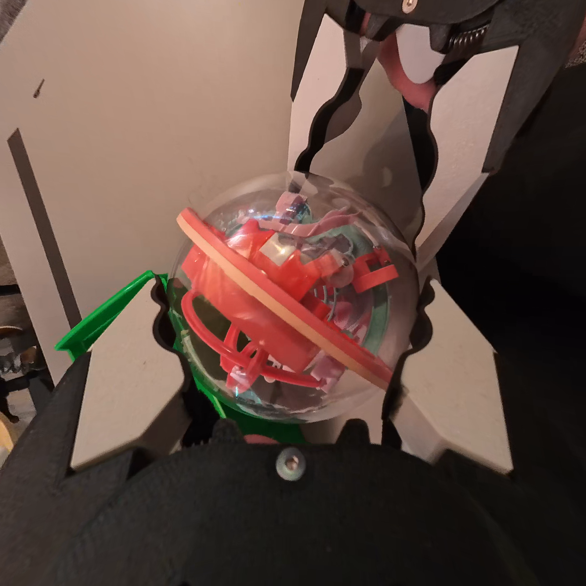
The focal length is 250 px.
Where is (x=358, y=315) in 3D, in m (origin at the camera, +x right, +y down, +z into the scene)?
(0.030, 0.010, 0.112)

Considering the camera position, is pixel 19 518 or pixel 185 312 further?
pixel 185 312

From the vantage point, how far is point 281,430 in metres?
0.275

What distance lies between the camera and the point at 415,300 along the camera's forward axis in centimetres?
12.4

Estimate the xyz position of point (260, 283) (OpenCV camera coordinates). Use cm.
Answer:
(-1.2, -0.3, 8.6)

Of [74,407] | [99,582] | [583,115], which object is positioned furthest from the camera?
[583,115]

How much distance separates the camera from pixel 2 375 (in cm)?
148.2

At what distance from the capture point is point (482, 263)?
29.8cm

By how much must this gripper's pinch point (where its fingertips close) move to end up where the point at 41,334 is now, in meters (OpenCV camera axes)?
(-0.533, 0.103, 0.368)

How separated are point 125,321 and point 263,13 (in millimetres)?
318

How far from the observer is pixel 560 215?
0.790ft

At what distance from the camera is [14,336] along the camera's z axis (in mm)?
2018

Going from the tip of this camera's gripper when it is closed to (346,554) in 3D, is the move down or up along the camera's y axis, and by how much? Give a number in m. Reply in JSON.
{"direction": "down", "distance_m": 0.057}

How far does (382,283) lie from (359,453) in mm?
81

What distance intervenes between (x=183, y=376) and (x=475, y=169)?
141 millimetres

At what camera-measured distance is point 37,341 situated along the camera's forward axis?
1.900 metres

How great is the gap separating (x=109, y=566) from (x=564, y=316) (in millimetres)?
396

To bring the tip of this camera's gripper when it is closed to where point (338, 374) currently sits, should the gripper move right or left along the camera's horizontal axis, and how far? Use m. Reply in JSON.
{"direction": "right", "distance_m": 0.021}

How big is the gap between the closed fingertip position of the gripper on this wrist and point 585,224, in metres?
0.291

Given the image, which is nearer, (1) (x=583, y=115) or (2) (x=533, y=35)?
(2) (x=533, y=35)

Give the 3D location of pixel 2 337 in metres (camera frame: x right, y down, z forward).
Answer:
(-2.307, 0.355, 1.951)

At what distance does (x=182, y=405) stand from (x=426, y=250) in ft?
0.464

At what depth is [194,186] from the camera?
1.000 feet

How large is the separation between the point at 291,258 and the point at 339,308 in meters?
0.032

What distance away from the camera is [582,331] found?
0.251 metres

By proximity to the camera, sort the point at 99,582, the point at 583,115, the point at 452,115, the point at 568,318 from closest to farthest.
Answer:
the point at 99,582, the point at 452,115, the point at 583,115, the point at 568,318

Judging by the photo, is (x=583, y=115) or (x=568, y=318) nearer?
(x=583, y=115)
